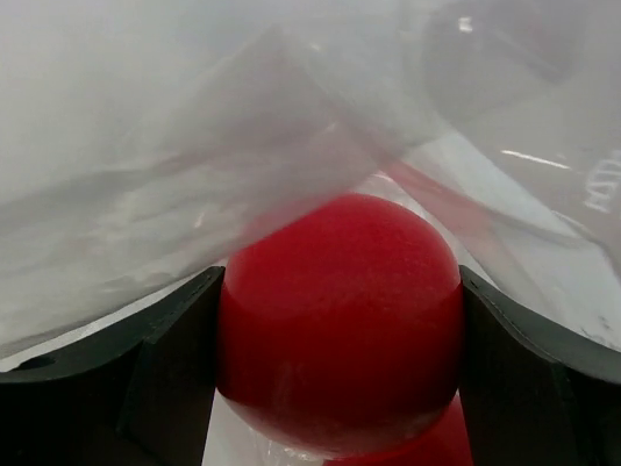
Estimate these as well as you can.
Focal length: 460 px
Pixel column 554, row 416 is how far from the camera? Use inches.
I'd say 2.8 inches.

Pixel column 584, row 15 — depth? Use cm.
Looks like 19.5 centimetres.

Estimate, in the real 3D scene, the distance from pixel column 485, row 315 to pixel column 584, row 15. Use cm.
I'd say 17.0 centimetres.

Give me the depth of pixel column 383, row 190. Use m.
I'd estimate 0.190 metres.

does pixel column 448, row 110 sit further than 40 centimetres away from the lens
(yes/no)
no

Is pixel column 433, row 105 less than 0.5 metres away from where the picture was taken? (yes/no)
yes

